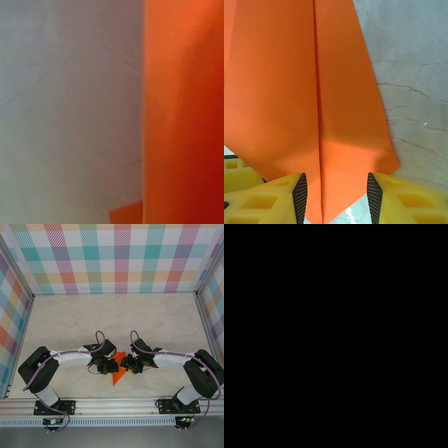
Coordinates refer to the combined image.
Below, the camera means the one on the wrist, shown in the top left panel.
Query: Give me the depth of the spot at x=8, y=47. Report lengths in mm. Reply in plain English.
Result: Approximately 71 millimeters.
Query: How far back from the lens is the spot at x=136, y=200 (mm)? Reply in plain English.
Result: Somewhere near 91 millimeters.
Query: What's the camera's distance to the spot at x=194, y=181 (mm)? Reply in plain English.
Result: 89 millimeters.
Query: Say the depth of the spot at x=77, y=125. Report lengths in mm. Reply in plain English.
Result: The spot at x=77, y=125 sits about 79 millimeters away.
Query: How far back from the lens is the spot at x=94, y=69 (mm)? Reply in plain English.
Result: Roughly 77 millimeters.
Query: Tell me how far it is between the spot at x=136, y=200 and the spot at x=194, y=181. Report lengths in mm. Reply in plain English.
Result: Around 15 millimeters, point to point.
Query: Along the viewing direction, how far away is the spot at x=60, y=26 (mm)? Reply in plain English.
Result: Roughly 72 millimeters from the viewpoint.
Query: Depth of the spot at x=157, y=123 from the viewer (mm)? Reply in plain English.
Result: Its depth is about 83 millimeters.
